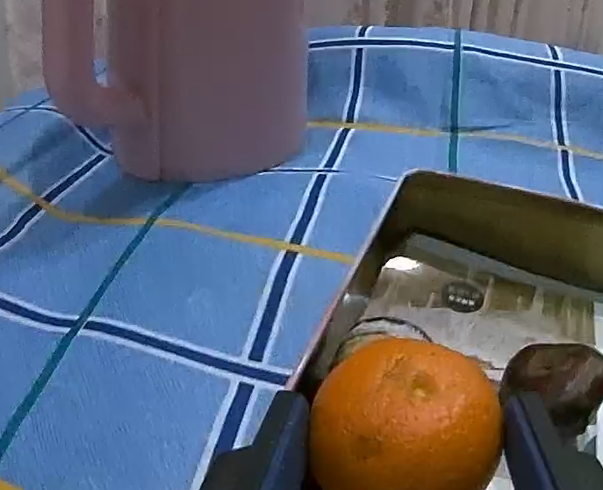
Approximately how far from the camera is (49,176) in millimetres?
308

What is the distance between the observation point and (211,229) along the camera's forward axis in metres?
0.274

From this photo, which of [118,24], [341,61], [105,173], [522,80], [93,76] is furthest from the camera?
[341,61]

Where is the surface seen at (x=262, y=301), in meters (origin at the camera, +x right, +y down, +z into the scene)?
(-0.016, 0.024, 0.227)

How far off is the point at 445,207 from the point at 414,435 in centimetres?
15.1

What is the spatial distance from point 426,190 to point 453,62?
19.5 cm

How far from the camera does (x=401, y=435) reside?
105mm

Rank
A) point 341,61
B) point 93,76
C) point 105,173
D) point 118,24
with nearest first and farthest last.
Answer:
point 93,76 → point 118,24 → point 105,173 → point 341,61

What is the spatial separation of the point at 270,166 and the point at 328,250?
100mm

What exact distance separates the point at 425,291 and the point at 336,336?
0.077 m

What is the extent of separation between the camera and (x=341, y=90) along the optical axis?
1.327 ft

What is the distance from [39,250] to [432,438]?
0.741 feet

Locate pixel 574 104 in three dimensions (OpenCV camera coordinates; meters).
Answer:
(0.200, -0.108, 0.357)

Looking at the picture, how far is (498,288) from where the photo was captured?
231 millimetres

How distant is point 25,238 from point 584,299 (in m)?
0.284

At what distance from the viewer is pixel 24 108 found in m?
0.354

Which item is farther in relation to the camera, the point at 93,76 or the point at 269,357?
the point at 93,76

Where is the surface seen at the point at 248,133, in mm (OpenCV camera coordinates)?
(-33, -66, 319)

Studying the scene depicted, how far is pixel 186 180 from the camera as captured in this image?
31.9 cm

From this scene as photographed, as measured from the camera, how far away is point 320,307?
0.224m

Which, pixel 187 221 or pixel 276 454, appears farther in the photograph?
pixel 187 221

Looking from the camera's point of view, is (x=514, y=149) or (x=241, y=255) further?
(x=514, y=149)

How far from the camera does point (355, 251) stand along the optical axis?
0.257 metres
